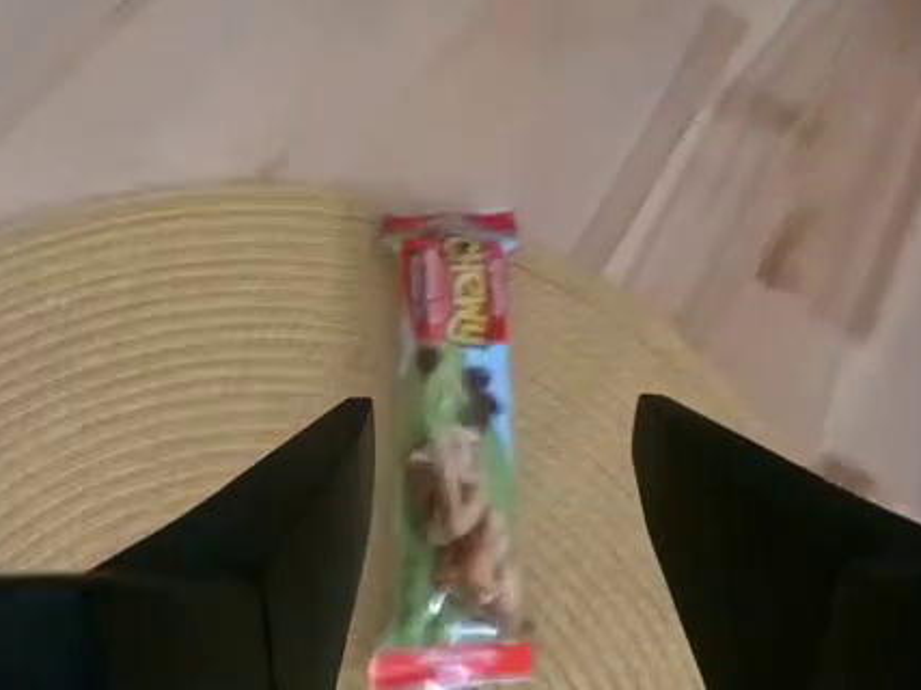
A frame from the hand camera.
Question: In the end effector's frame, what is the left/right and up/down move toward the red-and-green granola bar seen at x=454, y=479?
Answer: left: 0.6 centimetres; down: 5.3 centimetres

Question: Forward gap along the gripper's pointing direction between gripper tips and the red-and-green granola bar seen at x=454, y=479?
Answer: approximately 6.1 centimetres

